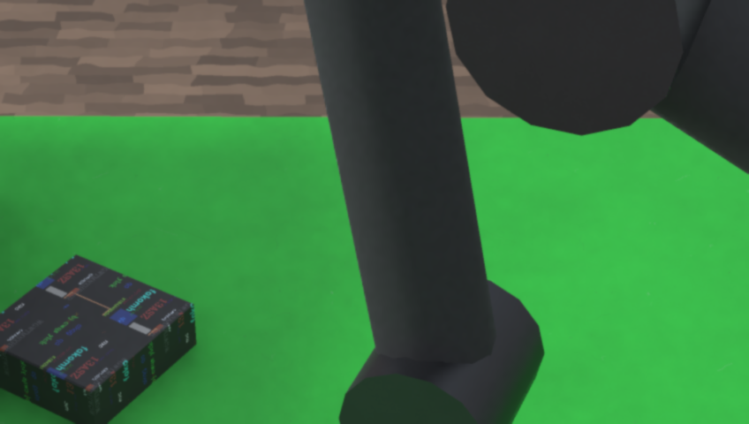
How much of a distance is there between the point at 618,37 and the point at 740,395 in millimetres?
557

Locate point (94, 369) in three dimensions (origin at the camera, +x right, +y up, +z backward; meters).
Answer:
(-0.138, -0.078, -0.941)

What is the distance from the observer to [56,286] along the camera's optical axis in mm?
995

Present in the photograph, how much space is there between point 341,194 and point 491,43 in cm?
65.6

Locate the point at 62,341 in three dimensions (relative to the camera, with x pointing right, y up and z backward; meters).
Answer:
(-0.157, -0.065, -0.959)

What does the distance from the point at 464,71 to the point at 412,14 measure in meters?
1.954

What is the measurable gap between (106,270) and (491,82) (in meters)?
0.571

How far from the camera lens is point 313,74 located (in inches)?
100.46

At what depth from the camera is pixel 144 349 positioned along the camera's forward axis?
0.958 m

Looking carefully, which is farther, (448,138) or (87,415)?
(87,415)

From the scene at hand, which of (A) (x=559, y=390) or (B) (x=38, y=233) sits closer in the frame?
(A) (x=559, y=390)

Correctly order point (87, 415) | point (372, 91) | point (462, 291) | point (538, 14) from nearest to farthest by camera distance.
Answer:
point (538, 14), point (372, 91), point (462, 291), point (87, 415)

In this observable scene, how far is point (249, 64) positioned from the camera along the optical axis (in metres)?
2.571

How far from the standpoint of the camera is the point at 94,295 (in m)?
0.989

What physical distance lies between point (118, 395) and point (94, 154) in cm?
23.7

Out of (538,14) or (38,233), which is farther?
(38,233)

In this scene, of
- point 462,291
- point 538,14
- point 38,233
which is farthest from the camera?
point 38,233

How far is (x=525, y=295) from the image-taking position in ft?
3.399

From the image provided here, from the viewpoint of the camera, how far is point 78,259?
1.015 meters

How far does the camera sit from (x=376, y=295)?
0.672 meters

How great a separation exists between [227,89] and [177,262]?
1.476 meters

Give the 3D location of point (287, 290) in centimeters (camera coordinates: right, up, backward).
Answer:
(-4.7, -4.3, -103.9)

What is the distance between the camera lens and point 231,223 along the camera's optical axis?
108.9 centimetres
